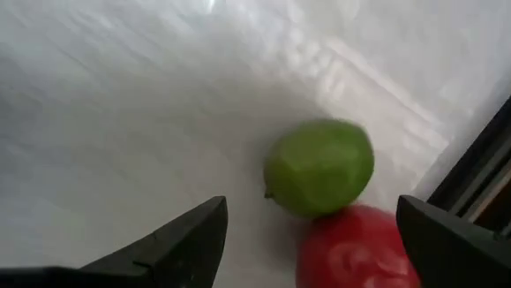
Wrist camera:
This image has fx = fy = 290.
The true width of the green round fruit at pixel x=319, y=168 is 2.1 in.
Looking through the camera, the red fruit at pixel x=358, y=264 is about 5.0 in away.
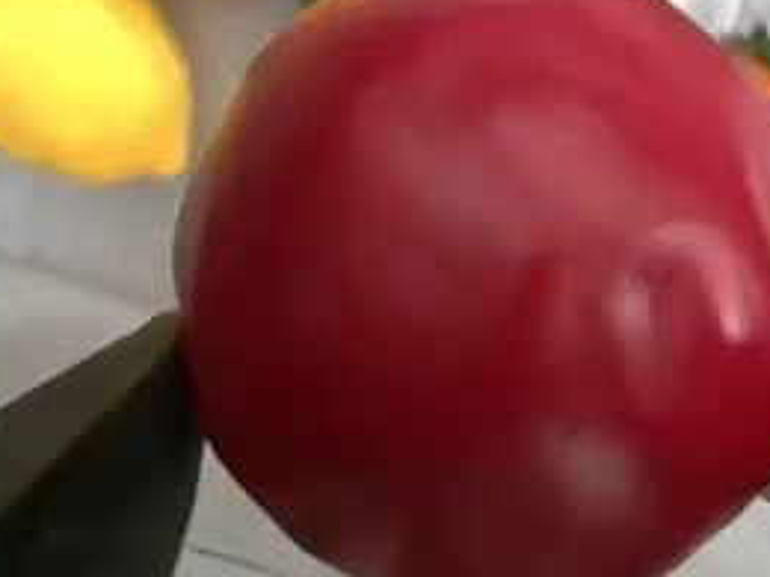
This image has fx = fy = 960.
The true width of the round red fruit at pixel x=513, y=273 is 2.4 in.
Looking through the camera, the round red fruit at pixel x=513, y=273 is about 3.0 in away.
